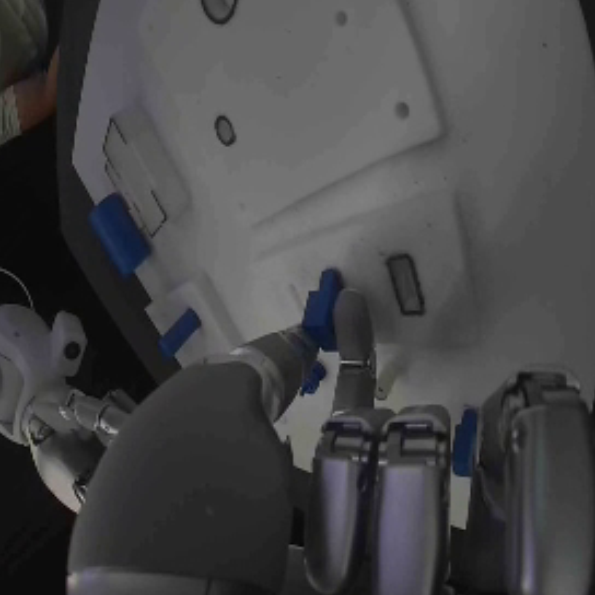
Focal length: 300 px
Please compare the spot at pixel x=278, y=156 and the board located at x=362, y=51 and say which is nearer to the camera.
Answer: The board located at x=362, y=51.
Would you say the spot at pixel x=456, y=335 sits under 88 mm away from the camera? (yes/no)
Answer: No.
